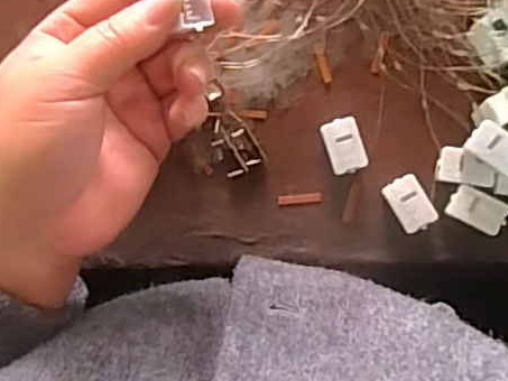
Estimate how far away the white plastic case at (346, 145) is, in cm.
33.4
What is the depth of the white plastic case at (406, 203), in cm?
33.1
